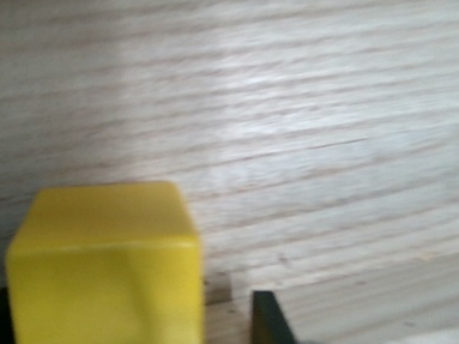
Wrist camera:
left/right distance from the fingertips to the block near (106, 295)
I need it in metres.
left 0.006 m
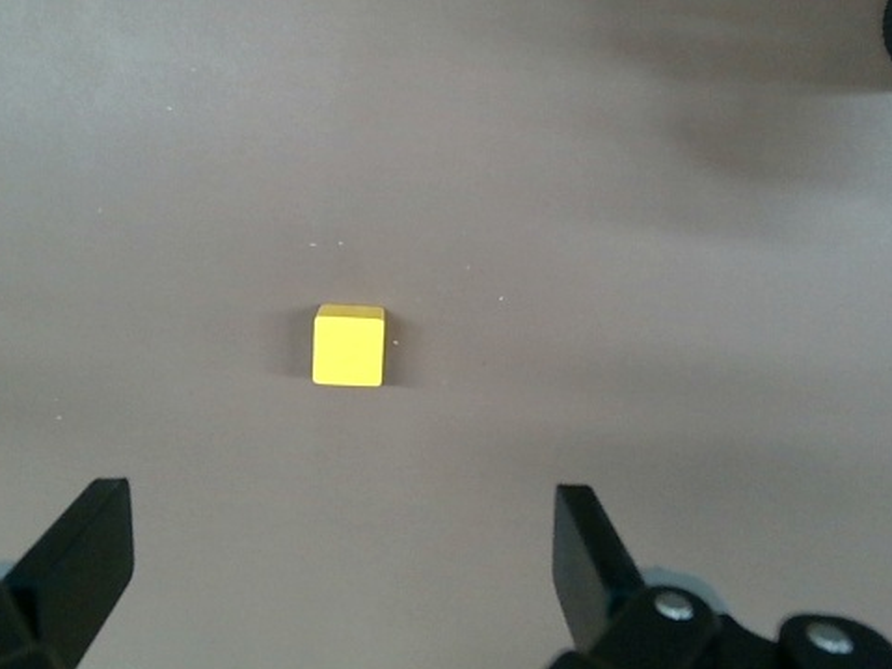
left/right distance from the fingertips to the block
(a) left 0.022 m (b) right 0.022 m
(a)
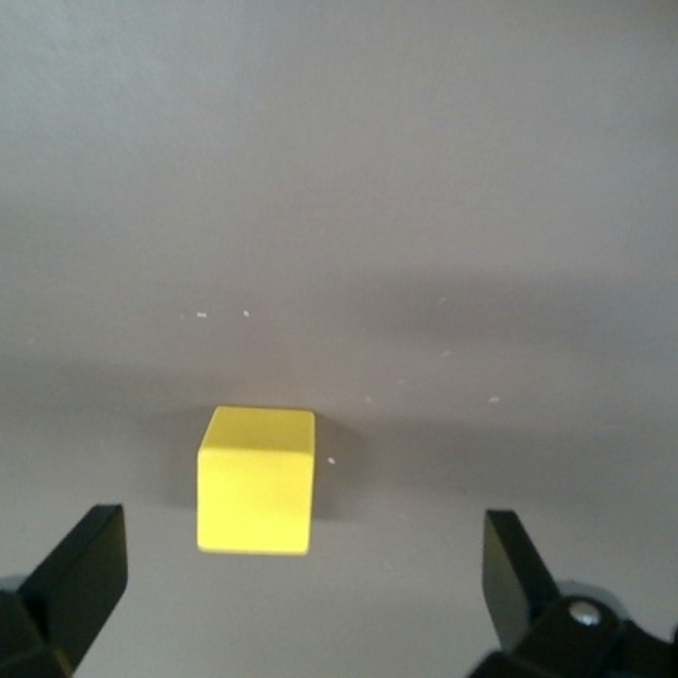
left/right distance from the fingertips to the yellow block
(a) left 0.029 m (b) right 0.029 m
(a)
